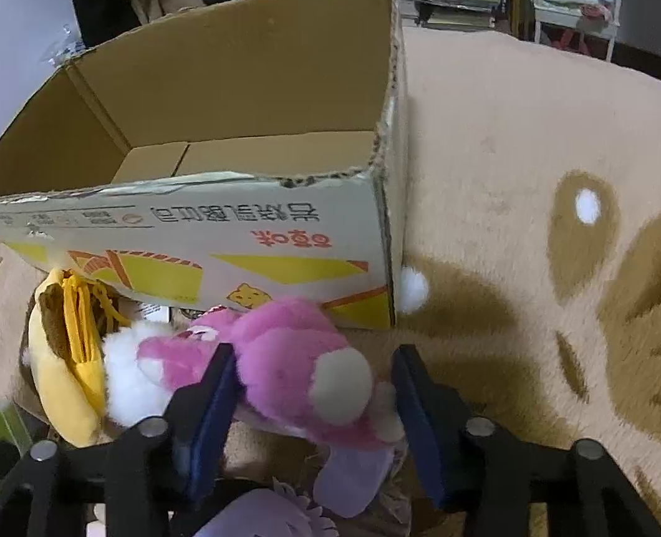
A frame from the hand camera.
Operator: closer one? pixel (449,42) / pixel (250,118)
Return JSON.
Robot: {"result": "pixel (250,118)"}
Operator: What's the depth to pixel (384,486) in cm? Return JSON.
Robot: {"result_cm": 14.8}
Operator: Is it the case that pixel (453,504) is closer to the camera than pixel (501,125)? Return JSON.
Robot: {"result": true}
